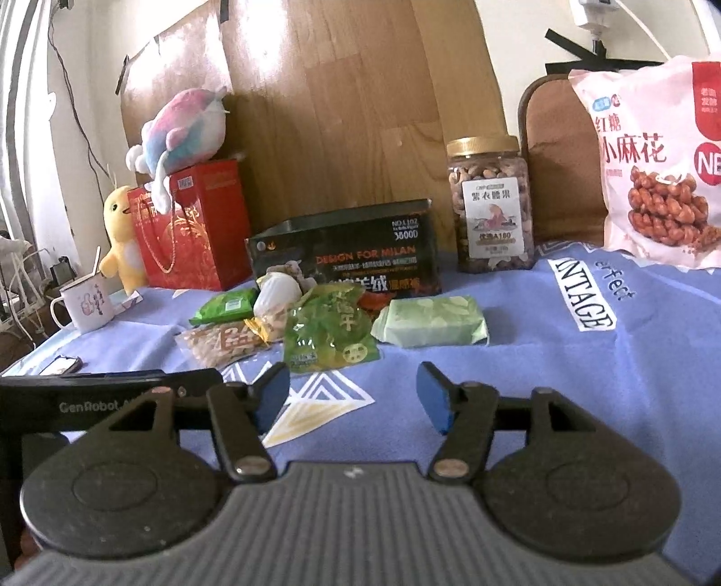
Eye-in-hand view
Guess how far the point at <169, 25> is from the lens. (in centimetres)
45.6 centimetres.
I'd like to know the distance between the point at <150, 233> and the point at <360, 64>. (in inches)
17.3 inches.
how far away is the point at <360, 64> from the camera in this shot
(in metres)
0.399 metres.
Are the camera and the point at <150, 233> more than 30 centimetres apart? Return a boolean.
True
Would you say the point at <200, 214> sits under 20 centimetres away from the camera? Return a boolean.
False
